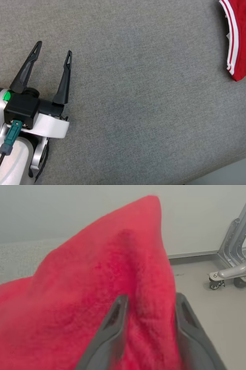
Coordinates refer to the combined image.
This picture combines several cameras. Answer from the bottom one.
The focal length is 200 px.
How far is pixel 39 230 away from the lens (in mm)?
606

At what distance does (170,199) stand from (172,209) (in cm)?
4.0

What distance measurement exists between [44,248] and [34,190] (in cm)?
29.7

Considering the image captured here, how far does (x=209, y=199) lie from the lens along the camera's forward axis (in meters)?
0.69

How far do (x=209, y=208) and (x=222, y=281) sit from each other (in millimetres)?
281

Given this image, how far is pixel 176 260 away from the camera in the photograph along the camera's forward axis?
0.88 meters

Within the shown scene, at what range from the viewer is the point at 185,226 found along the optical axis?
2.440ft

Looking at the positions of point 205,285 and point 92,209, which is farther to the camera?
point 205,285

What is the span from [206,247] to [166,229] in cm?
24.7

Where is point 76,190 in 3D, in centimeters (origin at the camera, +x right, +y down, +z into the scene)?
(-12.3, -23.4, 56.5)

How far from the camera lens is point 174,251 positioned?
81.2 centimetres

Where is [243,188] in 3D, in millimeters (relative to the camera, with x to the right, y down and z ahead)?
(443, -329, 691)

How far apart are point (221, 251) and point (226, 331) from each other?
1.310 ft

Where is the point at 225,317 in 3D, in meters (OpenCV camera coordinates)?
(0.360, 0.141, 0.666)

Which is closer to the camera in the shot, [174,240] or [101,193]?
[101,193]

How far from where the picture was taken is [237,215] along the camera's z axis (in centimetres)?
77.1

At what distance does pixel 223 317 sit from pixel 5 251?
0.66 metres

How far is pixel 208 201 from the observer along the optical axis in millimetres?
697

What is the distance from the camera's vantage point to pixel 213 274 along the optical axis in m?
0.75

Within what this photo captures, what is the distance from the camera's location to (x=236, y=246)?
828 mm
